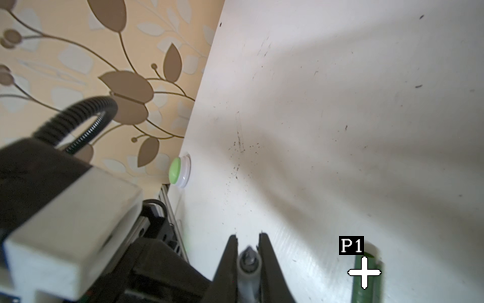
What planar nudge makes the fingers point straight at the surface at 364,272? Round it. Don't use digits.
Right by nine centimetres, down by five centimetres
